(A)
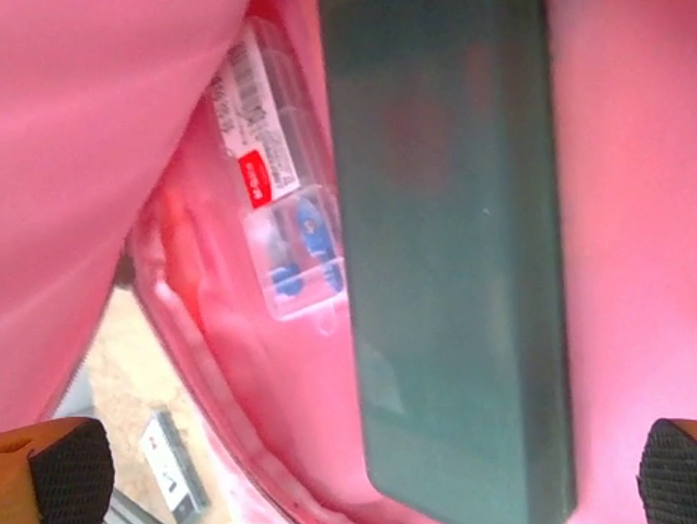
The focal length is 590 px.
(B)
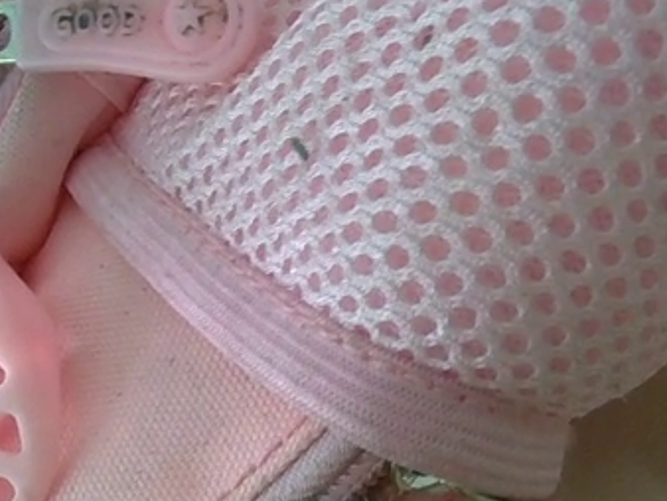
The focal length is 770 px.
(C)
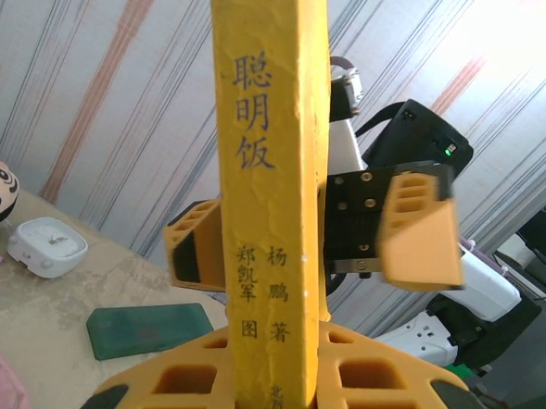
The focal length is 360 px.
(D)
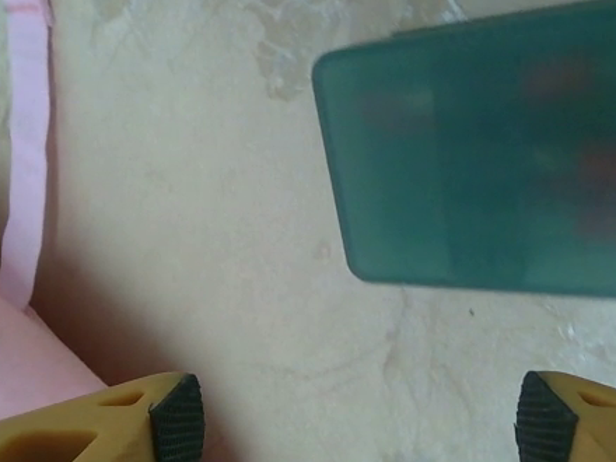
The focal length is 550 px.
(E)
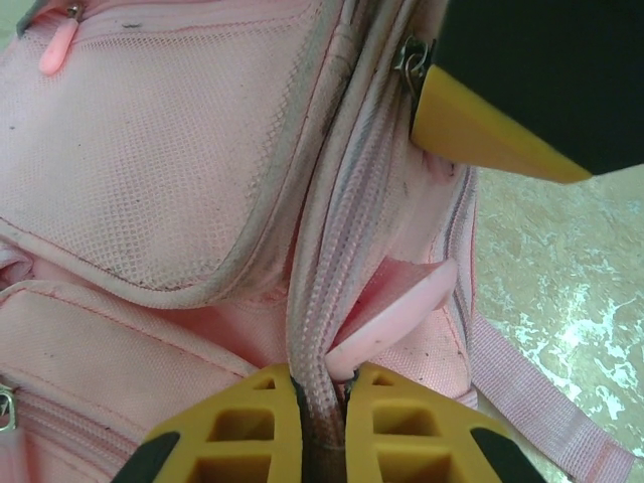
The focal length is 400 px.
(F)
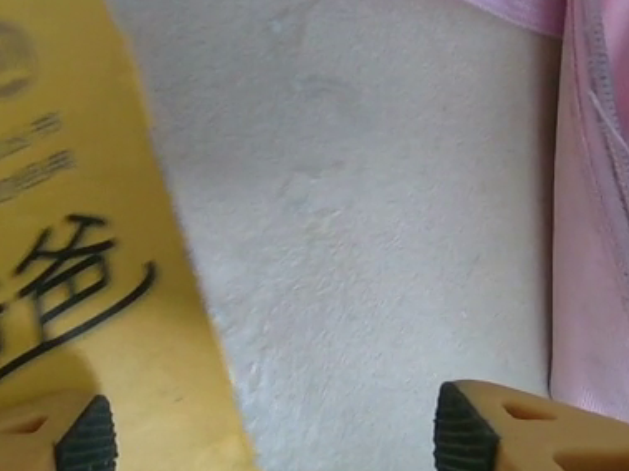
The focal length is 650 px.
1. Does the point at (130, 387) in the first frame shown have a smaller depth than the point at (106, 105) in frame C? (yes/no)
yes
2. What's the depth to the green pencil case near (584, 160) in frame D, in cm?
12.3cm
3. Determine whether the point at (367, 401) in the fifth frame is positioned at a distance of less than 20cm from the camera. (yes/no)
yes
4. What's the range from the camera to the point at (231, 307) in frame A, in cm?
26.2cm
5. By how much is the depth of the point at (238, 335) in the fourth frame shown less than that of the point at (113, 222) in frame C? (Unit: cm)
51.6cm
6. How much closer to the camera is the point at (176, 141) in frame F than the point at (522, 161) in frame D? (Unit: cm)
2.3cm
